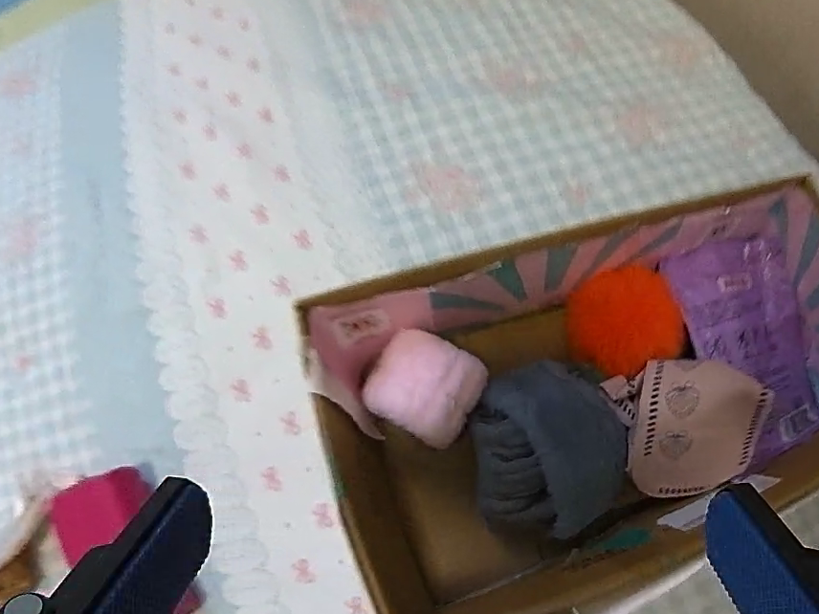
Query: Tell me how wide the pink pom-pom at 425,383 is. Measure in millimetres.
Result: 52 millimetres, roughly.
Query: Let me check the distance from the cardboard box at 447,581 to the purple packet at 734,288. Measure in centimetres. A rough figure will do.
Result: ~25 centimetres
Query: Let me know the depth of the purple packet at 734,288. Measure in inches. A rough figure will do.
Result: Roughly 14 inches from the viewpoint.
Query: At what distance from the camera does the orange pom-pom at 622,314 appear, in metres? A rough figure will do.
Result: It's about 0.32 metres away.
